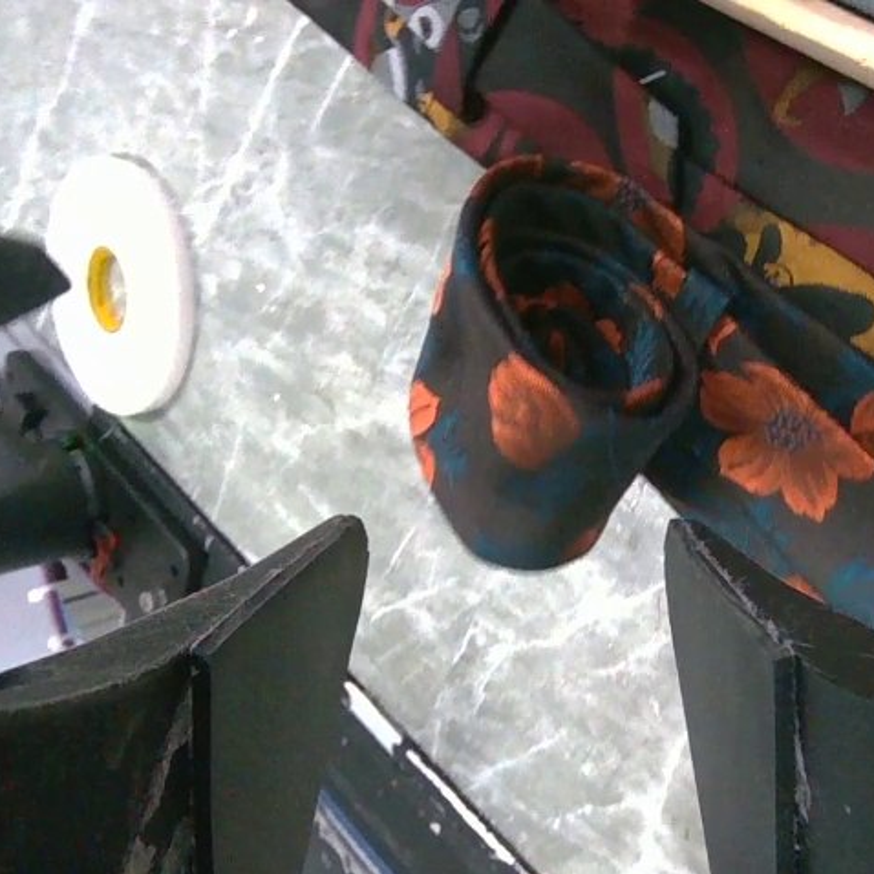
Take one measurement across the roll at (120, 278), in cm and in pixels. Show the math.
Physical span: about 12.1 cm
Endpoints: (108, 155), (134, 413)
Span in pixels = sqrt((134 - 108)^2 + (413 - 155)^2) = 259 px
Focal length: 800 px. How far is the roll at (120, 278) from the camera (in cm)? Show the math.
Depth = focal length * physical span / span in pixels = 800 * 12.1 / 259 = 37.4 cm
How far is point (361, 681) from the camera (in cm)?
32.0
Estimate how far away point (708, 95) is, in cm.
19.7
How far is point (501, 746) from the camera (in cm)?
27.9
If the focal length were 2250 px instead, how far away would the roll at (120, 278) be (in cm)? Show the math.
Depth = focal length * physical span / span in pixels = 2250 * 12.1 / 259 = 105.1 cm
